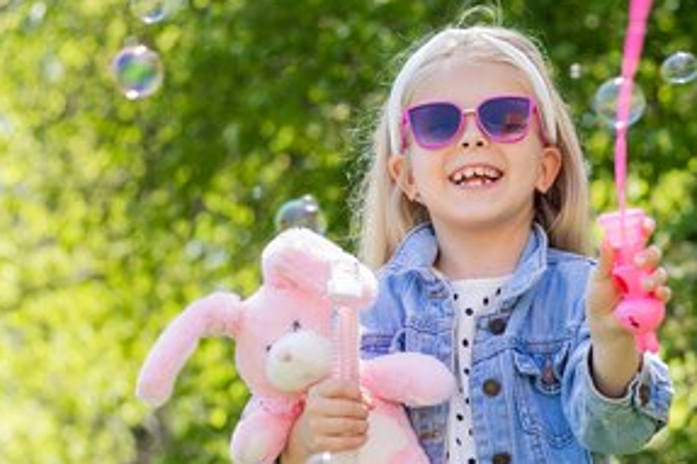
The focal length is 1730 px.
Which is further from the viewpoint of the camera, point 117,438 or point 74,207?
point 117,438

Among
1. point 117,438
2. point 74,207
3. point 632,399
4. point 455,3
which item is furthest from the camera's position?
point 117,438

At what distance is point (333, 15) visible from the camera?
21.0 feet

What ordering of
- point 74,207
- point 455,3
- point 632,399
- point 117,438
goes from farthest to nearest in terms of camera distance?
point 117,438, point 74,207, point 455,3, point 632,399

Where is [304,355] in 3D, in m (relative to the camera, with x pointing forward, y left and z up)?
(2.26, 0.06, -0.16)

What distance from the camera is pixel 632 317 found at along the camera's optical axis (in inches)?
83.6

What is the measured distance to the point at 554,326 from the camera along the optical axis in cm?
249

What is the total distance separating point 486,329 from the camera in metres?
2.52

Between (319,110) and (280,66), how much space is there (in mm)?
245

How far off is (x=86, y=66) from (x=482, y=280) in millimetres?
5331

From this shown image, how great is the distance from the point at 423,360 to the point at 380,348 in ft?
0.62

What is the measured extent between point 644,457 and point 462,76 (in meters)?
3.27

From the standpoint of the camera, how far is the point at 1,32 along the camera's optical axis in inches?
290

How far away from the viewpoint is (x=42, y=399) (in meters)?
10.9

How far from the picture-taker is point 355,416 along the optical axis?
7.55ft

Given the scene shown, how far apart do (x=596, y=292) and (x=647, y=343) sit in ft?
0.42

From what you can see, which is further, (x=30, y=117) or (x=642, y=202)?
(x=30, y=117)

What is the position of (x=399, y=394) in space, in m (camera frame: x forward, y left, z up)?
(2.38, -0.07, -0.22)

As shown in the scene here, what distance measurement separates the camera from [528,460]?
241cm

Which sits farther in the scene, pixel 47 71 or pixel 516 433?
pixel 47 71

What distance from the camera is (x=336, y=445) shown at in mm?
2303

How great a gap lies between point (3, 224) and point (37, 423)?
3.24m

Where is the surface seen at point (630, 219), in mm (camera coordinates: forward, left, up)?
(2117, -348, 15)
